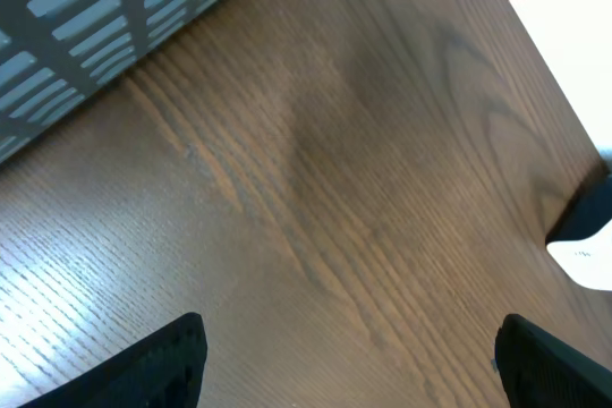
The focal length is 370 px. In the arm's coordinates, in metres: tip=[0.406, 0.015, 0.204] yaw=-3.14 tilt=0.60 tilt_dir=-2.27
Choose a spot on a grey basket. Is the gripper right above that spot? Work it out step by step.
Grey basket: pixel (62, 44)
Where the gripper would land: (236, 243)
Error right in the image ≈ -0.081 m
Error up in the image ≈ 0.091 m
Image right, in the arm's axes = (cos(yaw), sin(yaw)) = (cos(-3.14), sin(-3.14)) = (-1.000, -0.002)
Image up, in the arm's axes = (-sin(yaw), cos(yaw)) = (0.002, -1.000)
Move = error right × image right + error up × image up = -0.081 × (-1.000, -0.002) + 0.091 × (0.002, -1.000) = (0.081, -0.091) m
Goal = tip + move = (0.406, 0.015) + (0.081, -0.091) = (0.487, -0.076) m
Distance to move = √(0.081² + (-0.091)²) = 0.122 m
Lined up (within 0.02 m)? 0.122 ≥ 0.02, so no
